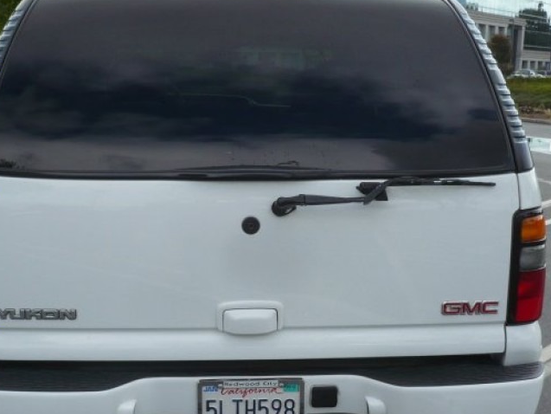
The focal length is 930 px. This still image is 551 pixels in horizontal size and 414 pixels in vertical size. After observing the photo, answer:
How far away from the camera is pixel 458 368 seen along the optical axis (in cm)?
312

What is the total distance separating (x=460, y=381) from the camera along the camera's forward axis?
3.04 meters

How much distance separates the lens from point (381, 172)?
2.99 m

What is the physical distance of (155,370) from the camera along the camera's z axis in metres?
2.99

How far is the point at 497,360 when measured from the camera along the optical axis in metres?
3.17

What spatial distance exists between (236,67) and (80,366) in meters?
1.11

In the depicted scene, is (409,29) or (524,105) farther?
(524,105)

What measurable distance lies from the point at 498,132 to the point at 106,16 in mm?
1389

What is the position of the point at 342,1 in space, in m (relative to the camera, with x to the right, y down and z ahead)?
(0.24, -0.73, 3.32)

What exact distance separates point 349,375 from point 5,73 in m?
1.51

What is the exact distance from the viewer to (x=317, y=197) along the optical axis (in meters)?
2.93

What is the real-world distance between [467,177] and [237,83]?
81cm

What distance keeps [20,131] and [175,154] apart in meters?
0.51

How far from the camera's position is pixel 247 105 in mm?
3047

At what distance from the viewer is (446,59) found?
127 inches

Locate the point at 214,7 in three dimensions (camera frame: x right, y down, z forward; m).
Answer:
(-0.21, -0.70, 3.25)

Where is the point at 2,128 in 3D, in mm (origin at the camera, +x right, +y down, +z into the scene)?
(-884, -253, 2987)

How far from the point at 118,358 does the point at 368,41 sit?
1363 mm

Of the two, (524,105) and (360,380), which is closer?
(360,380)

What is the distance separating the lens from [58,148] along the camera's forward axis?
295cm
